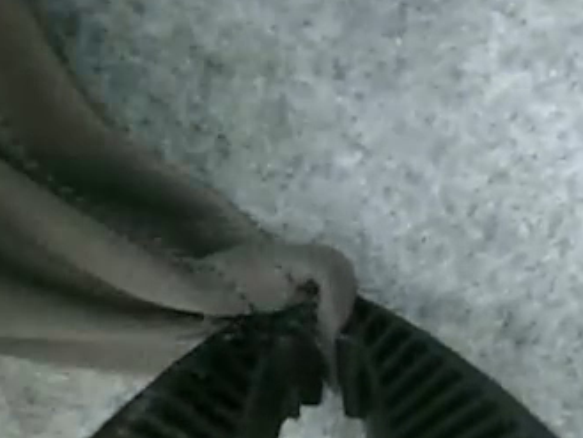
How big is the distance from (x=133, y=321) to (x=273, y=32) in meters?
0.05

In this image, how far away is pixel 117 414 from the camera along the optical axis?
0.10m

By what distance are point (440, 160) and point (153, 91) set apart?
0.04 m

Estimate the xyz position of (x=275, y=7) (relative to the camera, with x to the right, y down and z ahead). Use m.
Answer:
(-0.002, -0.027, 0.105)

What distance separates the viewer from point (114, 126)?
11.3 centimetres

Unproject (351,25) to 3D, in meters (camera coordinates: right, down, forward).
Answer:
(0.008, -0.025, 0.105)

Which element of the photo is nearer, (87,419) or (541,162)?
(541,162)

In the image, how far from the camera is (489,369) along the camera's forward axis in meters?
0.12

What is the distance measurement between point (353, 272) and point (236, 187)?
0.02 m

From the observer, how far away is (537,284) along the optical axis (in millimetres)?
116

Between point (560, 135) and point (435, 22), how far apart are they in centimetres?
2.3

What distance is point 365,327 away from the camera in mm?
115

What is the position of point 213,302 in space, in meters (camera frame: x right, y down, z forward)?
(-0.011, 0.012, 0.119)

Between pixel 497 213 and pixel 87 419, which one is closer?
pixel 497 213

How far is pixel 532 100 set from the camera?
10.5 centimetres

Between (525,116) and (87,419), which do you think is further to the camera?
(87,419)

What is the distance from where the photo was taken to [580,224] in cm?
11.2

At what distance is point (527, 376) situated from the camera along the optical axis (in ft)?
0.40

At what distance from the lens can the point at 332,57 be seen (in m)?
0.11

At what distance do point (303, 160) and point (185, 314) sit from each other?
3.0cm

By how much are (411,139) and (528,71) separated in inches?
0.71
